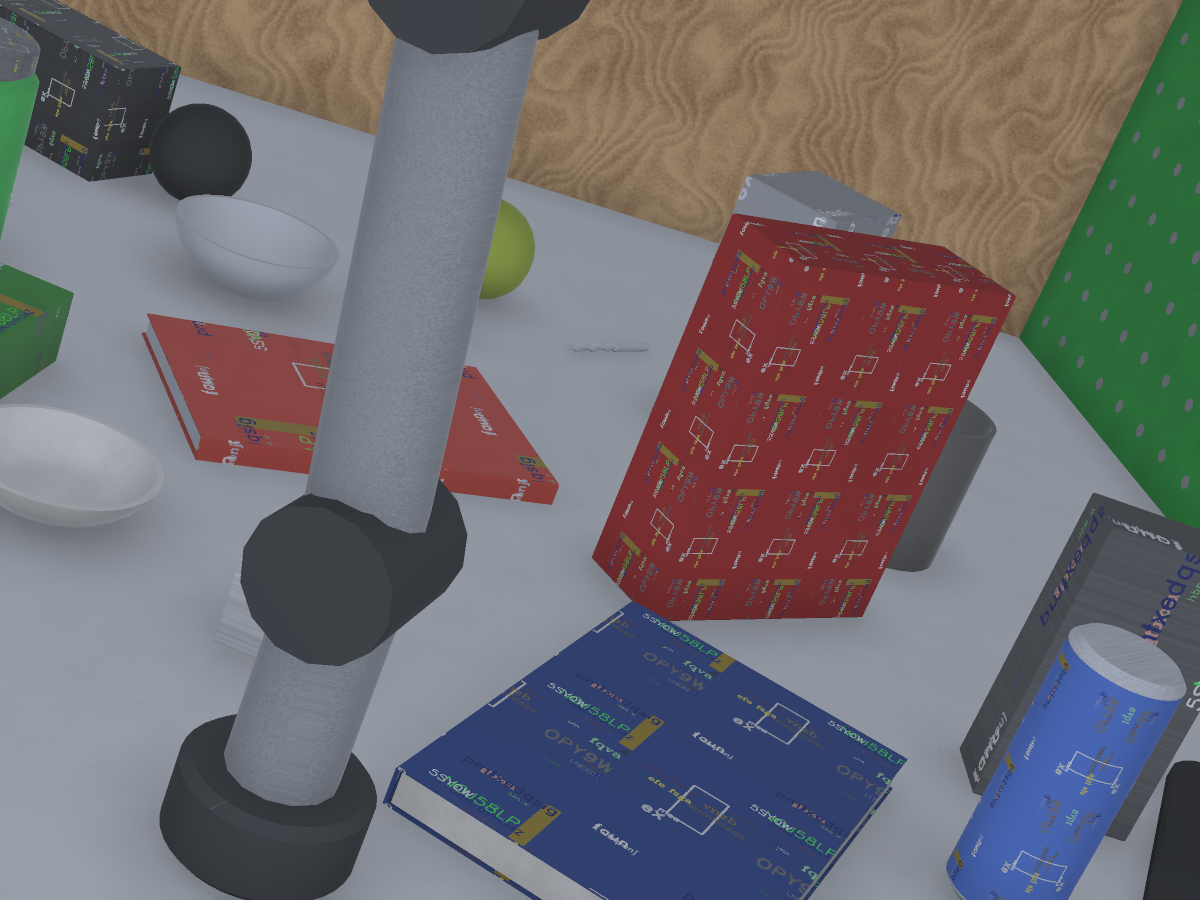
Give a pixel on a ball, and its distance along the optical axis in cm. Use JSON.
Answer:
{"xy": [200, 152], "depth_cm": 122.5}

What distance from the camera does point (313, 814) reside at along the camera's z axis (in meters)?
0.670

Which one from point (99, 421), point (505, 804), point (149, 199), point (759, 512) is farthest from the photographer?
point (149, 199)

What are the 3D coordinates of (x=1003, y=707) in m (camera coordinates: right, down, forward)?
(0.197, 0.126, 0.927)

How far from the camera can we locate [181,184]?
123.5 centimetres

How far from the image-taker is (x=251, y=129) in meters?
1.457

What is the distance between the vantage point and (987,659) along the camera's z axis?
1075 millimetres

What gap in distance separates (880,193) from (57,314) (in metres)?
0.863

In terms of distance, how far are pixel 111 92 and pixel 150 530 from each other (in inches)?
17.44

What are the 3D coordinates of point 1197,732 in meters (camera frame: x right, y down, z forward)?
(0.342, 0.162, 1.089)

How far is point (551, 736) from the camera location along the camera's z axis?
0.803 metres

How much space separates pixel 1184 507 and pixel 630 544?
1.906 ft

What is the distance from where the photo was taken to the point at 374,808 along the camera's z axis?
0.692 meters

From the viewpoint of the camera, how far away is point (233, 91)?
1528 millimetres

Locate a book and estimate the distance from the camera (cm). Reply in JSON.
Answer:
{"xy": [648, 776], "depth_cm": 80.3}

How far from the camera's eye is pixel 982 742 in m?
0.938

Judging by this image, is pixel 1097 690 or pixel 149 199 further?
pixel 149 199

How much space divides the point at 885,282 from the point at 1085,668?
0.231 m

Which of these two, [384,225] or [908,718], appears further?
[908,718]
